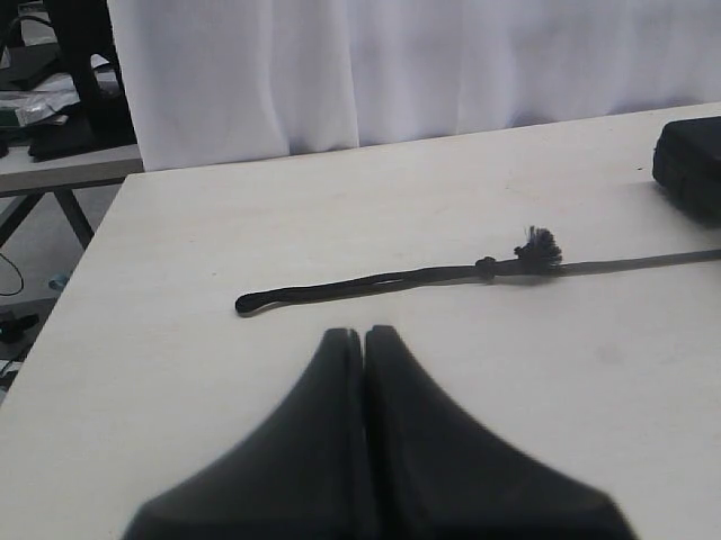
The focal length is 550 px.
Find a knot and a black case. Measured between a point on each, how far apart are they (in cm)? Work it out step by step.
Knot: pixel (484, 264), depth ≈ 45.5 cm
Black case: pixel (687, 156), depth ≈ 46.9 cm
Gap in the image plane ≈ 19.4 cm
Depth gap = 46.9 - 45.5 = 1.4 cm
Straight-line distance = √(gap in the image plane² + depth gap²) = √(19.4² + 1.4²) = 19.5 cm
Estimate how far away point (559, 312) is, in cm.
40.9
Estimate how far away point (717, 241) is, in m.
0.460
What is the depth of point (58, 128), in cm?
77.3
